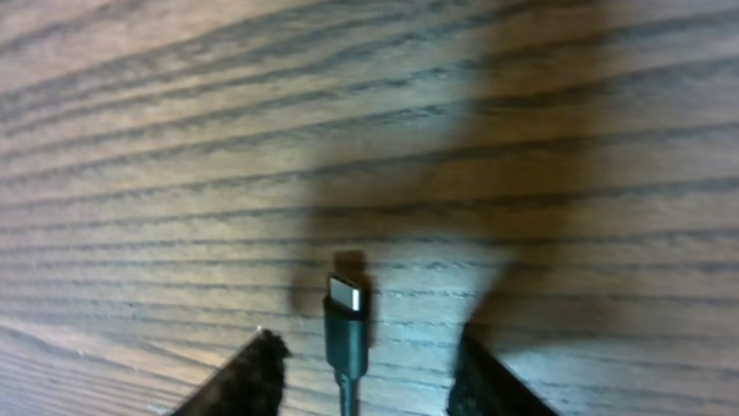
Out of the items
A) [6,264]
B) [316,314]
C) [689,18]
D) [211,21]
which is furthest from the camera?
[6,264]

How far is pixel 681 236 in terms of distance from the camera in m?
0.072

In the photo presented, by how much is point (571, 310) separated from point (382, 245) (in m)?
0.043

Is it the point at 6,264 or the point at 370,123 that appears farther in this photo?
the point at 6,264

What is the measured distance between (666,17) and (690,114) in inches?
0.63

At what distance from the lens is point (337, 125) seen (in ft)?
0.267

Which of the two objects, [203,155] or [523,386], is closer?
[523,386]

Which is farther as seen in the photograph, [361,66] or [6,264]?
[6,264]

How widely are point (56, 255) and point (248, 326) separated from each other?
0.067 meters

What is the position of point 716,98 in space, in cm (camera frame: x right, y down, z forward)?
(5.5, -1.8, 6.2)

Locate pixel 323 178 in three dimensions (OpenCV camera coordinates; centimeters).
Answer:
(-1.0, -0.6, 8.7)

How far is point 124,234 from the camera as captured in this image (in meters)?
0.112

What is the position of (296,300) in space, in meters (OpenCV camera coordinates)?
(-0.019, 0.024, 0.104)

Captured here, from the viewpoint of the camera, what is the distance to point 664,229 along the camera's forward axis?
0.072 meters

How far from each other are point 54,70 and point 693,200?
5.49 inches

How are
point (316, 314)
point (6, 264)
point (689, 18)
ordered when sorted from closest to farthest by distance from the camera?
point (689, 18), point (316, 314), point (6, 264)

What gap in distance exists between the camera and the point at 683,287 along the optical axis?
0.075 metres

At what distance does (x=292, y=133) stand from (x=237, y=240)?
0.112ft

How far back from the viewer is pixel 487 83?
7.0 centimetres

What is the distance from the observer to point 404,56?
72 mm

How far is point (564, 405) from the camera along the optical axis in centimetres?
9.5

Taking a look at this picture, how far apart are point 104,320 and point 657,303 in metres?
0.157

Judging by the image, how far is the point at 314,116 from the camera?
8.2 centimetres
